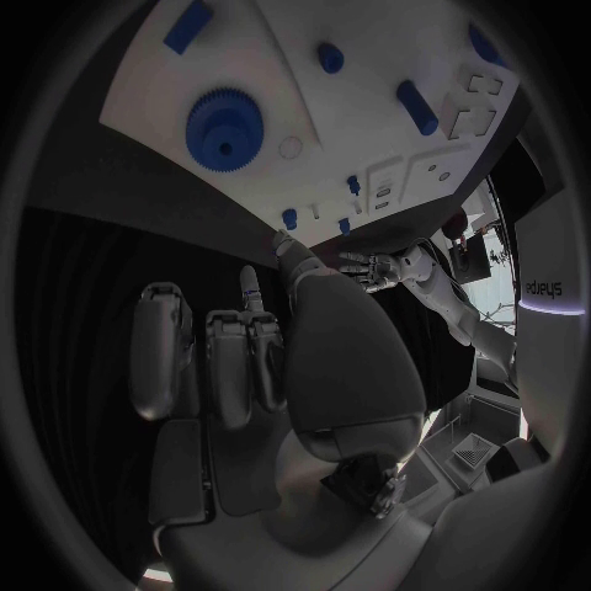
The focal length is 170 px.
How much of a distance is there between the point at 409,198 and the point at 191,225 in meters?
0.38

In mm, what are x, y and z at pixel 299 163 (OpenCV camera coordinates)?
(10, -113, 156)

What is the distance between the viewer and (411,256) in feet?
1.27

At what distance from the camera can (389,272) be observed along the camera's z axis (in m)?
0.45

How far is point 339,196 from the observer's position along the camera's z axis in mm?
226

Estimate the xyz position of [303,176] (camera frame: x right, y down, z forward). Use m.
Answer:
(0.015, -0.112, 0.176)

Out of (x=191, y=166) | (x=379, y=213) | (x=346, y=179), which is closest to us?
(x=191, y=166)

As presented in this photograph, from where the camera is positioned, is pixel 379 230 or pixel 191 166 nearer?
pixel 191 166

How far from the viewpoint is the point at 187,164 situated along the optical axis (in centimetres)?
11.6

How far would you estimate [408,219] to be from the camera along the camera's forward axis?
351 millimetres

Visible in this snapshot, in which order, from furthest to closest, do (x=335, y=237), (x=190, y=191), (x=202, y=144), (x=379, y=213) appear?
(x=335, y=237) → (x=379, y=213) → (x=190, y=191) → (x=202, y=144)

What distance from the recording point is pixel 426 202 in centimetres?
27.1

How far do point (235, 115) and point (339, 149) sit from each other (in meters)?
0.11

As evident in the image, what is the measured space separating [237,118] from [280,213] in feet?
0.49

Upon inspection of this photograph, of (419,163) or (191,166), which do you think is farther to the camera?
(419,163)

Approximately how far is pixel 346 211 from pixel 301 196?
103mm

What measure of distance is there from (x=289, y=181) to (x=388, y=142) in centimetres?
12.2

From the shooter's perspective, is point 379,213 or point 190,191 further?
point 379,213

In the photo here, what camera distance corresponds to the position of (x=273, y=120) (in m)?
0.10

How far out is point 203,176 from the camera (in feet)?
0.45

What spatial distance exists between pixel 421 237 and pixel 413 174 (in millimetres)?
478

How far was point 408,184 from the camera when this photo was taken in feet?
0.66

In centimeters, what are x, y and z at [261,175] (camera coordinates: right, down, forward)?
(-3.1, -10.4, 15.9)
